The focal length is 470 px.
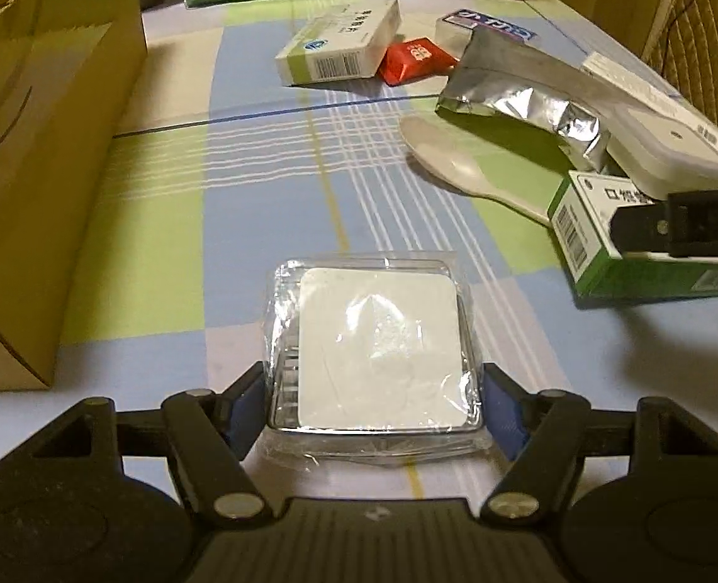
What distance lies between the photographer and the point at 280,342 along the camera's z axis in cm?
14.6

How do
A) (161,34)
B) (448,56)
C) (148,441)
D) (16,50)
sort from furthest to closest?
(161,34) > (448,56) > (16,50) > (148,441)

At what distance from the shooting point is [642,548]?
0.047 metres

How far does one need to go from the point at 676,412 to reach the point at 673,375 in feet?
0.441

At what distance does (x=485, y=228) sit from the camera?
24.2 centimetres

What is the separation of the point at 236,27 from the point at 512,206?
33.2 cm

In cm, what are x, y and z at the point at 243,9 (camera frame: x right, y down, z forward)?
(-12.9, -30.5, 43.4)

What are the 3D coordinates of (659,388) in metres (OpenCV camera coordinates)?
(0.137, 0.048, 0.181)

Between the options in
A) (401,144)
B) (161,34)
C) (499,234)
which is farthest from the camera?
(161,34)

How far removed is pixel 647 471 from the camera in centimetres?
6.1

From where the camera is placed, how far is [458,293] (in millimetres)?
155

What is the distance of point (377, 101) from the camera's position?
318mm

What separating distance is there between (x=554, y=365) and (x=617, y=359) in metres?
0.034

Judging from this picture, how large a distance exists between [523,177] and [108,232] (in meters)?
0.247

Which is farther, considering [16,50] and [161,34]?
[161,34]

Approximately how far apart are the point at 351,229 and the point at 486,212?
0.076 m

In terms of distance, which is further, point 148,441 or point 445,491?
point 445,491

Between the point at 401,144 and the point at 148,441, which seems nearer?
the point at 148,441

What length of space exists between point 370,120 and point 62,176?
19.9 centimetres

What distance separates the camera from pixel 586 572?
45 mm

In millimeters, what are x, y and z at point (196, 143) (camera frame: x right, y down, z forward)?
(-108, -96, 284)

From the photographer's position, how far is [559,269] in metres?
0.225

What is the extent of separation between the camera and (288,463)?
0.523ft
